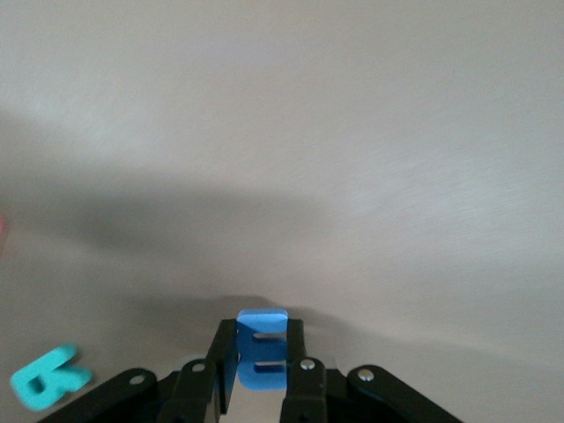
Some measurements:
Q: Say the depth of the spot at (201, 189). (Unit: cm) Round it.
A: approx. 18 centimeters
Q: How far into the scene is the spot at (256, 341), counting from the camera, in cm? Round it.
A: approx. 15 centimeters
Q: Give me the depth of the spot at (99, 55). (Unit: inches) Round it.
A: approx. 7 inches
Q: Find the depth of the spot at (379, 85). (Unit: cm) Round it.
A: approx. 18 centimeters
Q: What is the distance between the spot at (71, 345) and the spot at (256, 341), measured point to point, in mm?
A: approx. 113 millimeters
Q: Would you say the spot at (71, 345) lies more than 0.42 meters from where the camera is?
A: no
